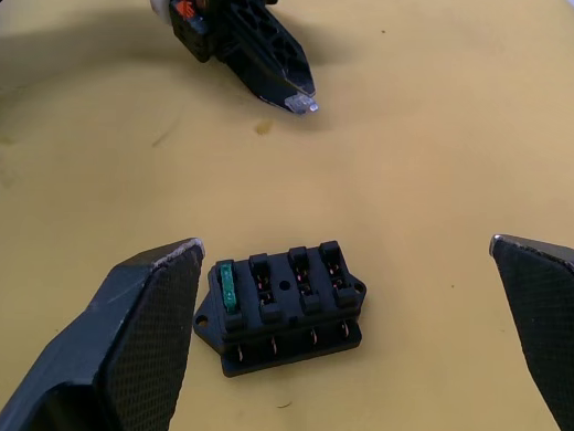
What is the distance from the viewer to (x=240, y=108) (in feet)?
0.93

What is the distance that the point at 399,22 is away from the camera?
13.95 inches

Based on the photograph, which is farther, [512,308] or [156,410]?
[512,308]

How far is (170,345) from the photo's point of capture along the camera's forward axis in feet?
0.27

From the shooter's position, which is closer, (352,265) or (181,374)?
(181,374)

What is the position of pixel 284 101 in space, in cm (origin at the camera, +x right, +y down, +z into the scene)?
(-0.2, -7.5, 28.3)

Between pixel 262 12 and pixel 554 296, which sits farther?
pixel 262 12

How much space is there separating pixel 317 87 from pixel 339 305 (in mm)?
172

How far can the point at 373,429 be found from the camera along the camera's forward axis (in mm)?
176

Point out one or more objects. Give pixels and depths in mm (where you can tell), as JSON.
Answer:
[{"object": "small clear-grey fuse", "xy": [305, 103]}, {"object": "green fuse", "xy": [229, 295], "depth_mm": 175}]

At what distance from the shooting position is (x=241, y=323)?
0.17m

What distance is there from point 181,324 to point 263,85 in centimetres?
22.7

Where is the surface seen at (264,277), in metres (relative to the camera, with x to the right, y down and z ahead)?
(-0.010, 0.028, 0.192)

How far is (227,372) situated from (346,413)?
53 mm

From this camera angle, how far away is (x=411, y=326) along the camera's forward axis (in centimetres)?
20.3

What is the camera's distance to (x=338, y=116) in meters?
0.28

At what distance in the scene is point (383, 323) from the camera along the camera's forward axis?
0.669 ft

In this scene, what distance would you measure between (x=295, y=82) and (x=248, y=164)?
0.211 ft
